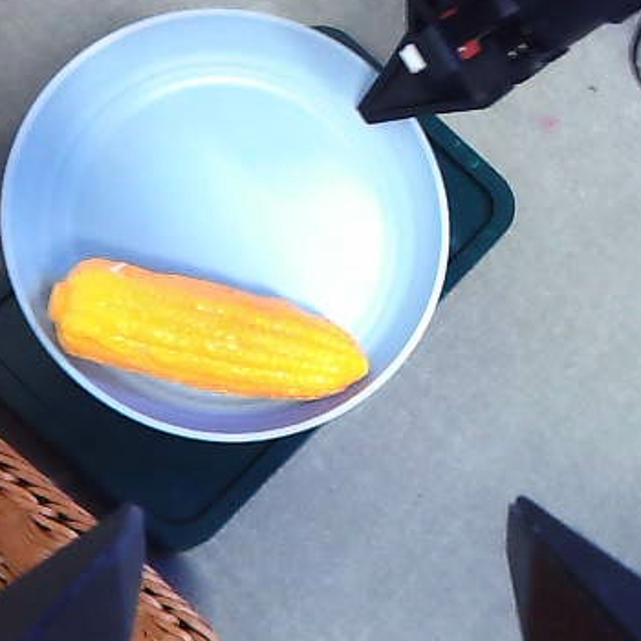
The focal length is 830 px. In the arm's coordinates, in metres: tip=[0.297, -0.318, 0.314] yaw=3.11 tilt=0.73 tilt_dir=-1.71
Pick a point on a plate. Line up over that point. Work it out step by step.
Plate: pixel (262, 105)
Where the gripper would land: (274, 605)
Offset right in the image ~ -0.012 m
Offset up in the image ~ 0.249 m
Image right, in the arm's axes = (cos(yaw), sin(yaw)) = (cos(3.11), sin(3.11)) = (-1.000, 0.032)
Image up, in the arm's axes = (-sin(yaw), cos(yaw)) = (-0.032, -1.000)
Move = offset right * image right + offset up * image up = -0.012 * (-1.000, 0.032) + 0.249 * (-0.032, -1.000) = (0.004, -0.249) m
New position = tip + move = (0.297, -0.318) + (0.004, -0.249) = (0.301, -0.567) m
Distance to move = sqrt(0.004**2 + (-0.249)**2) = 0.249 m
Lined up to begin with (within 0.02 m)? 0.249 >= 0.02, so no
